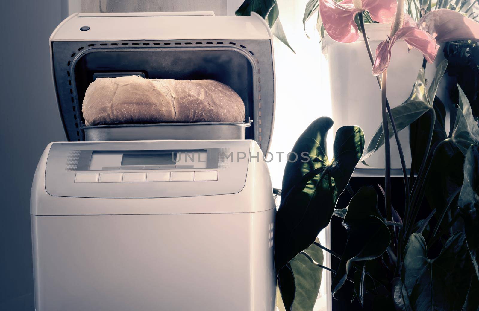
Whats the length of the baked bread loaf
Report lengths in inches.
7.6 in.

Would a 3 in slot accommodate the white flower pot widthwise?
No.

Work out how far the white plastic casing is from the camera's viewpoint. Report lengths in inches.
18.0 in.

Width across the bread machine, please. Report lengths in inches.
9.9 in.

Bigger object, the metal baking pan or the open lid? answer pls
The open lid.

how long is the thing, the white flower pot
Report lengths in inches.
8.1 in.

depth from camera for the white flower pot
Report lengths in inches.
23.0 in.

